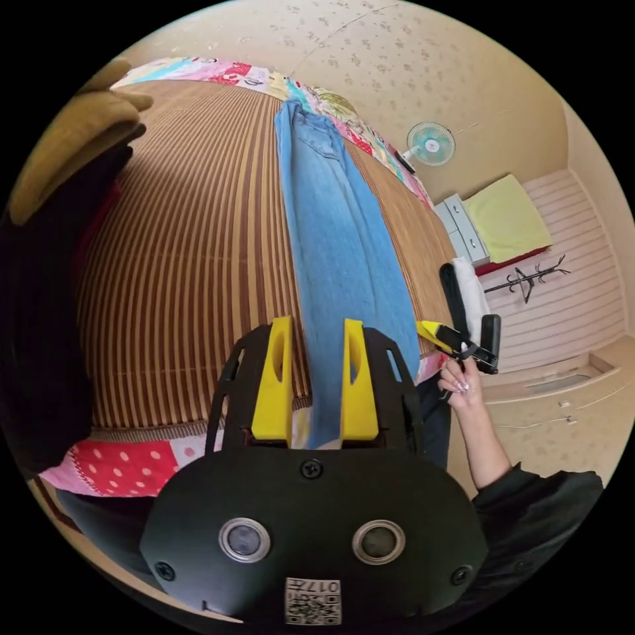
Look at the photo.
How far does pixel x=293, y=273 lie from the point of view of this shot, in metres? Its depth is about 0.203 metres.
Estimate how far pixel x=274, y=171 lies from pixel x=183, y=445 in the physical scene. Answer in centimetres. It's about 35.3 centimetres.
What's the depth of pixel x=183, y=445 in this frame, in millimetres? About 104 millimetres from the camera.
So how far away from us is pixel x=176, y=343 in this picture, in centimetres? The camera is 12.0 centimetres from pixel x=176, y=343.
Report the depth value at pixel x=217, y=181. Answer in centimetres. I'd estimate 16.8 centimetres.
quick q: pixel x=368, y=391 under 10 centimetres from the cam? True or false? true
